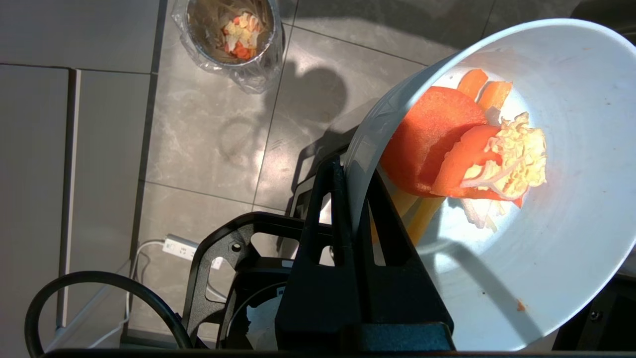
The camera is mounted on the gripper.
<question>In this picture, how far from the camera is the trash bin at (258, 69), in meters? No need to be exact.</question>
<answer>roughly 0.77m</answer>
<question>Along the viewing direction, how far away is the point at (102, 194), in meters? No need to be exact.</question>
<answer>roughly 0.79m</answer>
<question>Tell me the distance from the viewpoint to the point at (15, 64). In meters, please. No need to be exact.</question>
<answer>roughly 0.46m</answer>
